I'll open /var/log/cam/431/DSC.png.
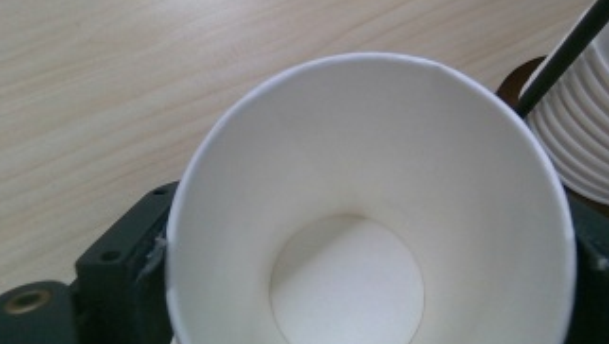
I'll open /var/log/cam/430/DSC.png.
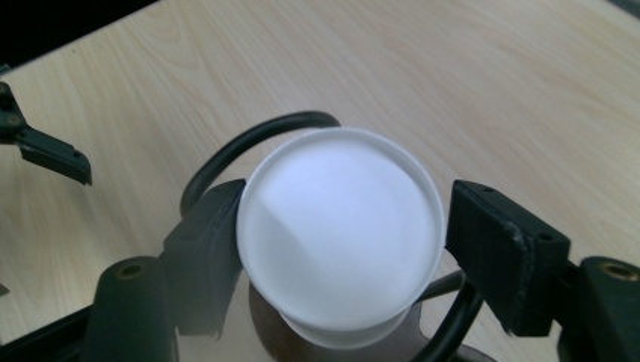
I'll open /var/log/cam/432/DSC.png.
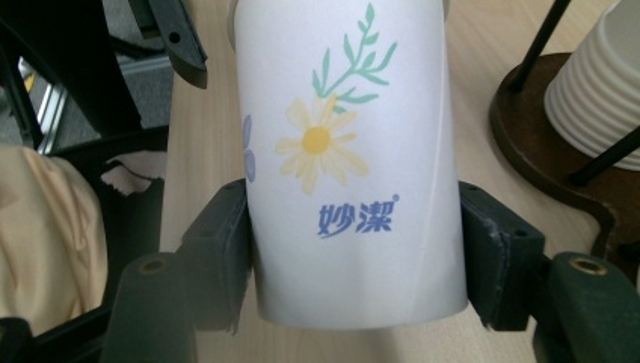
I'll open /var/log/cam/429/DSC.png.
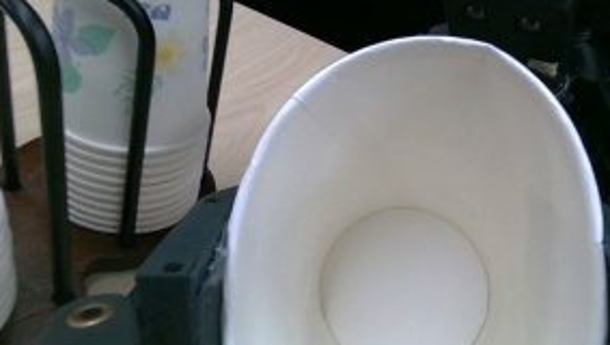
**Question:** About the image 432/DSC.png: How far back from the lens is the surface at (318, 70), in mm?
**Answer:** 60

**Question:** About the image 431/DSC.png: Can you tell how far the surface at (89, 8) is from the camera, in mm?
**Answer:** 202

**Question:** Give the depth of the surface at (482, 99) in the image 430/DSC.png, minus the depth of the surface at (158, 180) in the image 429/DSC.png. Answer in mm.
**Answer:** 42

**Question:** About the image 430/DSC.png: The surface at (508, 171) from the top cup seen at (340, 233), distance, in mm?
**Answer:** 194

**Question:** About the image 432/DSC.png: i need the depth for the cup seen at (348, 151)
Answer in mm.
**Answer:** 59

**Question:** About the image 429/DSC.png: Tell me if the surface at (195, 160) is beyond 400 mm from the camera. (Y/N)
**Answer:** N

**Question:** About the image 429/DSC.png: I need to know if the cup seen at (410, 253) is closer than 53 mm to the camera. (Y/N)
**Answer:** N

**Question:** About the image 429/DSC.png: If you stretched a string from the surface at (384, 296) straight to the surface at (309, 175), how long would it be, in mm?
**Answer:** 36

